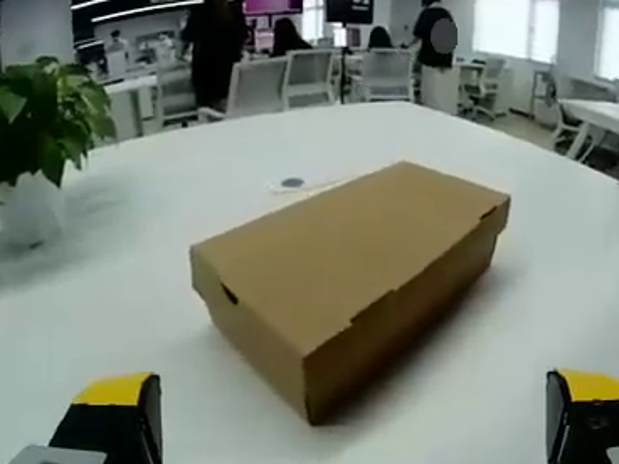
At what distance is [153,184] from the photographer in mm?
660

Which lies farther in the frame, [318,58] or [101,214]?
[318,58]

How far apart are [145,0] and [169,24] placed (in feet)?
2.268

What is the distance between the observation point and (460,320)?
322mm

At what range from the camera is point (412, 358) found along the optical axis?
0.949 feet

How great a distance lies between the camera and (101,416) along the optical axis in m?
0.077

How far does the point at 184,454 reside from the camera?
218mm

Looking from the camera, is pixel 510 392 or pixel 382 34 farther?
pixel 382 34

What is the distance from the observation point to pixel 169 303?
367 mm

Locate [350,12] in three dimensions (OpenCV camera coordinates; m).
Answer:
(0.400, -2.484, 3.470)

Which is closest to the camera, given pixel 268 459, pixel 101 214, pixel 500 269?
pixel 268 459

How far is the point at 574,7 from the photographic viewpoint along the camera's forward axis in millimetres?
3154

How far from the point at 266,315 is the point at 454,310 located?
0.689 feet

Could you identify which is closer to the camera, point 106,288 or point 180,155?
point 106,288

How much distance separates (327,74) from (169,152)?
92.15 inches

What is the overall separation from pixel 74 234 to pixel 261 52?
3.117 m

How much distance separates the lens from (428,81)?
3.435 metres

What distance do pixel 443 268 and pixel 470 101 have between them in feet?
15.540

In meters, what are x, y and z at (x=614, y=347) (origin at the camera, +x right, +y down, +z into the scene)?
(0.306, 0.124, 0.249)

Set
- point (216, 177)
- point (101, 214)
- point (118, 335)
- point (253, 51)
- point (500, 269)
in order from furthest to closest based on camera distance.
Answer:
point (253, 51)
point (216, 177)
point (101, 214)
point (500, 269)
point (118, 335)

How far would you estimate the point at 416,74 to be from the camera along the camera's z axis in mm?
3540

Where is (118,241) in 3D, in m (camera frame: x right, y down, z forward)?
(-0.290, 0.016, 0.483)

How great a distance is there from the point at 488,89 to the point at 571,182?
4391mm
